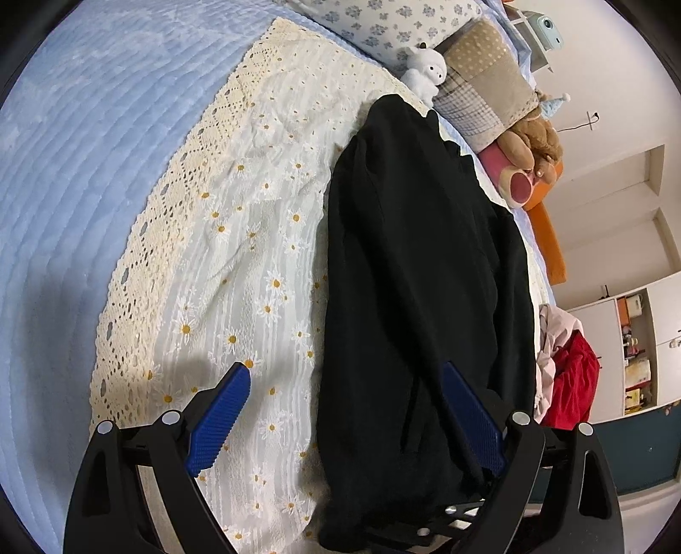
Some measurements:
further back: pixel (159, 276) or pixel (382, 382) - pixel (382, 382)
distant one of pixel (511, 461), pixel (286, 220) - pixel (286, 220)
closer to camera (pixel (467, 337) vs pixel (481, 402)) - pixel (481, 402)
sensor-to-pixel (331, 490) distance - 0.149 meters
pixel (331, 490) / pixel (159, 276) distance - 0.183 meters
